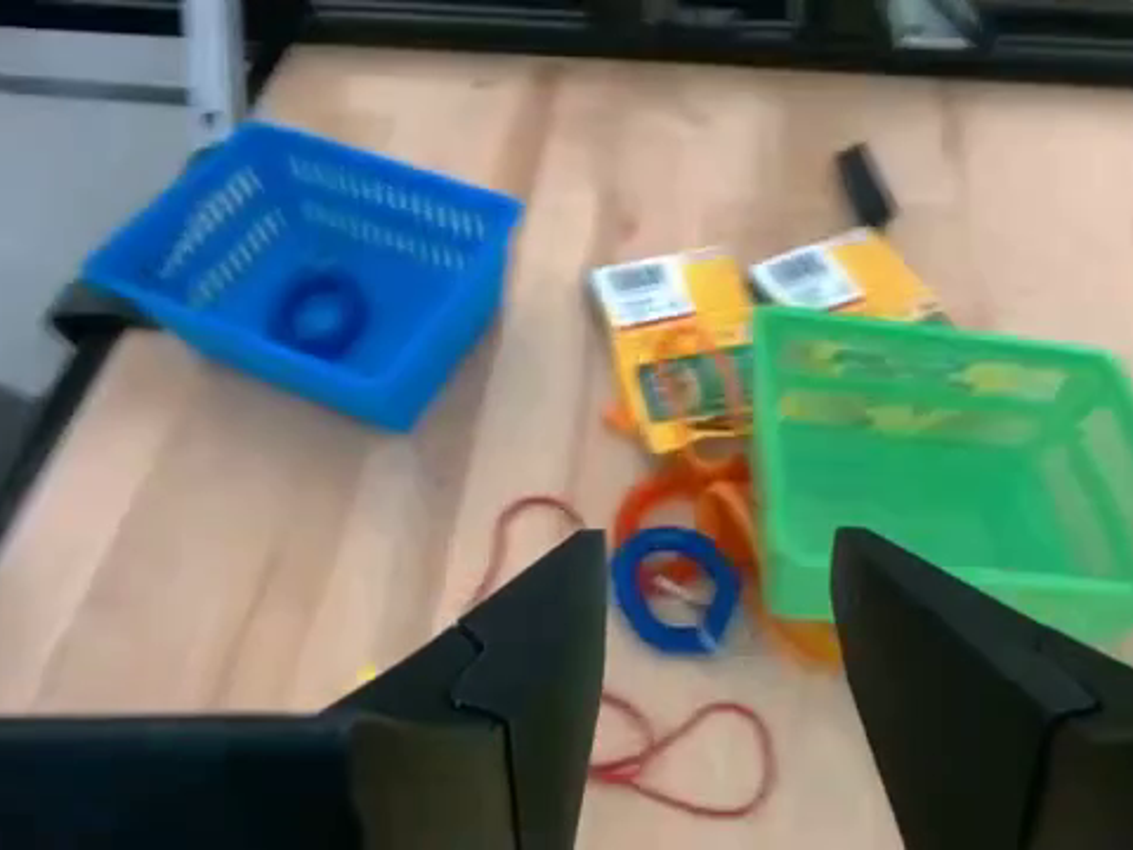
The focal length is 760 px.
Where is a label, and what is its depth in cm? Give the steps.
Location: (643, 286)
Endpoints: (601, 300), (682, 285)
Apparent size = sqrt((682 - 601)^2 + (300 - 285)^2) = 82 px
Physical size: about 4.1 cm
Depth = focal length * physical size / apparent size = 760 * 4.1 / 82 = 38.0 cm
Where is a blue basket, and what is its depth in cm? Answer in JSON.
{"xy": [312, 258], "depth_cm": 39.3}
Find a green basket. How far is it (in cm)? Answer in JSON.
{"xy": [961, 440], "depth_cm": 33.1}
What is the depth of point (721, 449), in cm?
32.0
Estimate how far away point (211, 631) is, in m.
0.287
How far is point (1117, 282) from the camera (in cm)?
39.2
